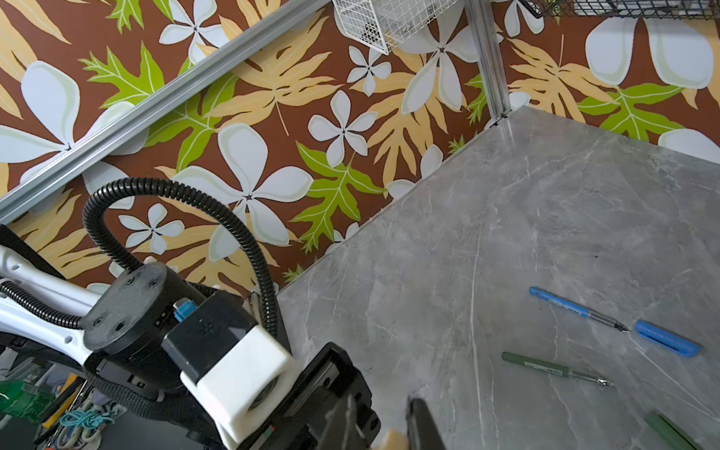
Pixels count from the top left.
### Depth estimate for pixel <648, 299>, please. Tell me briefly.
421 mm.

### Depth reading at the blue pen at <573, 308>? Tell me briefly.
Maybe 451 mm.

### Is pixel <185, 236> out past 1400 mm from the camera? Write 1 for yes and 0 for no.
0

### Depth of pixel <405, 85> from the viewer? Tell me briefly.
Estimated at 742 mm.

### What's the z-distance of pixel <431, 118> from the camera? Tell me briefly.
Its depth is about 804 mm.

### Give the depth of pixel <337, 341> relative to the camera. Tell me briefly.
Looks like 612 mm.

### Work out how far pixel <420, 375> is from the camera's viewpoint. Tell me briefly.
It's roughly 502 mm from the lens.

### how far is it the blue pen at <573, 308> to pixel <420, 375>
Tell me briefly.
Looks like 227 mm.

